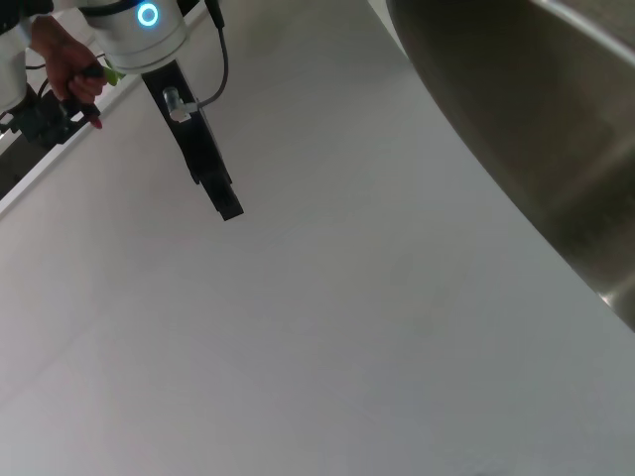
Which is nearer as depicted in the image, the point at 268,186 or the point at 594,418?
the point at 594,418

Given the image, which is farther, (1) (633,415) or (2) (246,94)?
(2) (246,94)

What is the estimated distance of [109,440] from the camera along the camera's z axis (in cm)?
71.3

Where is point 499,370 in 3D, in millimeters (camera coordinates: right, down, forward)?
(168, 116, 543)

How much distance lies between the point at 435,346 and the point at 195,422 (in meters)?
0.279

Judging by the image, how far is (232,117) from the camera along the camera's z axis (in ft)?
2.645

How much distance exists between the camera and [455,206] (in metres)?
0.618

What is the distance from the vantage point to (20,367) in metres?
0.823

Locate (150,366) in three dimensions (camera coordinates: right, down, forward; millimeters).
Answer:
(-191, 150, 724)

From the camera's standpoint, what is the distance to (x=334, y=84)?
746mm

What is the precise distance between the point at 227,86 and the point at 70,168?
285 mm

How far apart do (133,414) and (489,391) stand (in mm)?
409

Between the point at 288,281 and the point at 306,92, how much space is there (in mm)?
248

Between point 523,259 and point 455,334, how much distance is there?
95 mm

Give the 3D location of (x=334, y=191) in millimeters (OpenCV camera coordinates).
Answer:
(27, -56, 691)

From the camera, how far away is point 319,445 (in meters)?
0.595

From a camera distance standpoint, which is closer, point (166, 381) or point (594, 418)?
point (594, 418)

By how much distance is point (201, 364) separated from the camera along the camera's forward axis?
0.692 meters

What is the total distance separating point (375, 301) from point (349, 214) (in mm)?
107

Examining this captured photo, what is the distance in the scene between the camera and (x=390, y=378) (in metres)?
0.587

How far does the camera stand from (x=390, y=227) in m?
0.644
